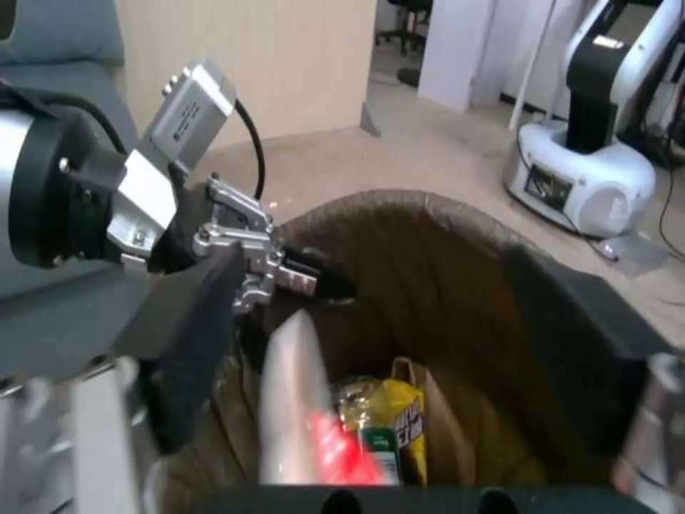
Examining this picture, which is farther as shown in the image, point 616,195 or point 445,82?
point 445,82

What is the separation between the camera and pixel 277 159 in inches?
59.07

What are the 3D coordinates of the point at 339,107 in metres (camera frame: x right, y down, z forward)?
(-0.017, -0.546, 1.767)

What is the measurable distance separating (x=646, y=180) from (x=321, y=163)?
1.286m

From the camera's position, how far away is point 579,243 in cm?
140.6

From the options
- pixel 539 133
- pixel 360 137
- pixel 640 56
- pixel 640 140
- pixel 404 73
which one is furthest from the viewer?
pixel 404 73

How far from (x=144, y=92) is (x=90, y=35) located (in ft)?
0.740

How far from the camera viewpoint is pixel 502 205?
1534mm

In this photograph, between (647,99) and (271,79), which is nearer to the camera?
(271,79)

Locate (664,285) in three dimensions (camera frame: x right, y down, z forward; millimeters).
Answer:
(1178, 96, 1270)

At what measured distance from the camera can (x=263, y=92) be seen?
1.498m

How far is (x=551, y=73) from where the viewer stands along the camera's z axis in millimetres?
2414

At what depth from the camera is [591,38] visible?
1.290 m

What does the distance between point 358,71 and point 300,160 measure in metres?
0.512

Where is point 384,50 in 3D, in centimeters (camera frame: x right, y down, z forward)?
(42.0, -152.1, 352.7)

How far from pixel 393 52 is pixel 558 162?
8.068 ft

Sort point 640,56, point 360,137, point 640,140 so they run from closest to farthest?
point 640,56
point 360,137
point 640,140

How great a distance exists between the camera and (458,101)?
7.973 feet

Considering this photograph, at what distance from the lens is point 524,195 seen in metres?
1.531

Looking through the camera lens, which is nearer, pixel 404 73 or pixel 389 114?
pixel 389 114

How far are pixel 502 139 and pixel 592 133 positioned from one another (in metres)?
0.744

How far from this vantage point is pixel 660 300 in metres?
1.209

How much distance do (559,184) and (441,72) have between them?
1.288 m
